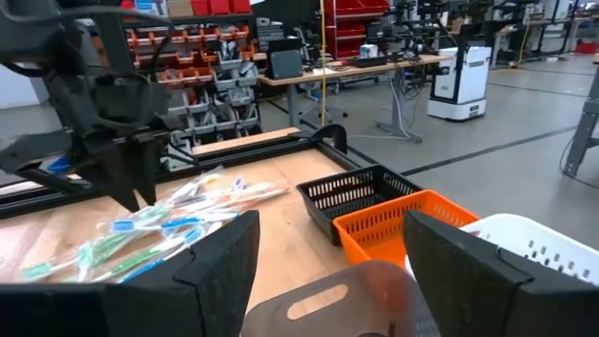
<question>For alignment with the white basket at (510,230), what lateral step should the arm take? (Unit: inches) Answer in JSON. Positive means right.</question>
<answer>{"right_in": 7.7}</answer>
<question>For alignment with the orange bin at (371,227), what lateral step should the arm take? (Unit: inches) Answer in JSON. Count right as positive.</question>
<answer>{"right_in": 3.1}</answer>
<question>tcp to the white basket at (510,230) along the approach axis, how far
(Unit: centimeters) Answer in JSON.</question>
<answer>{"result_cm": 16.0}</answer>
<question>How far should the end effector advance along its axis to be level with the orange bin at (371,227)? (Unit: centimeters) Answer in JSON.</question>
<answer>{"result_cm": 24.1}</answer>
